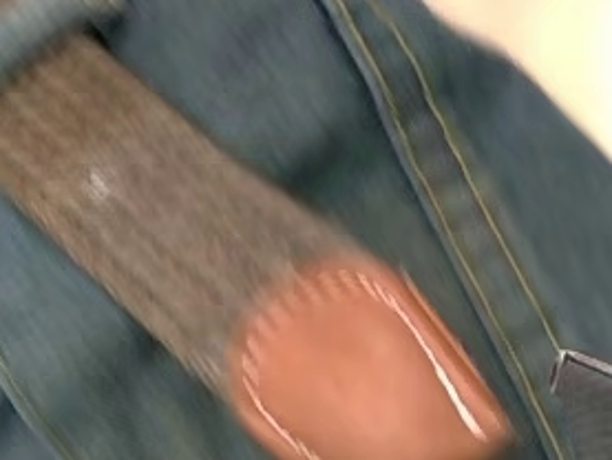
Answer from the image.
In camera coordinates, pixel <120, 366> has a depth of fourteen centimetres.
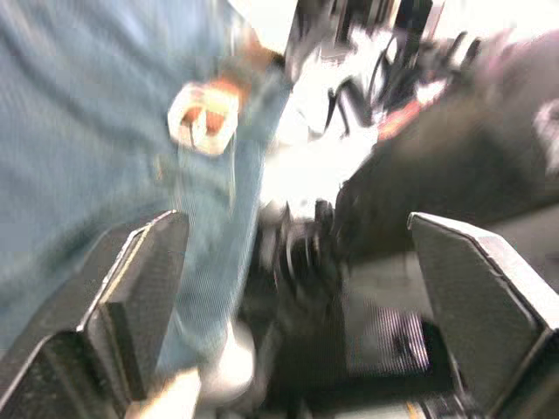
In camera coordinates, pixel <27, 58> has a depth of twenty-one centimetres.
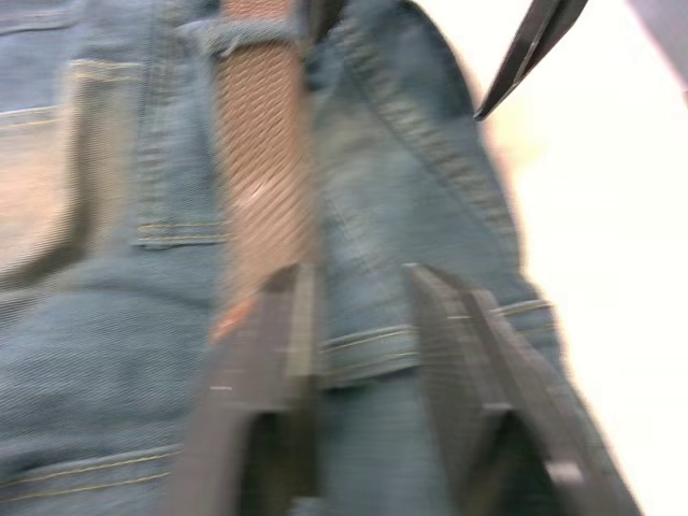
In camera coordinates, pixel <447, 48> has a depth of twenty centimetres.
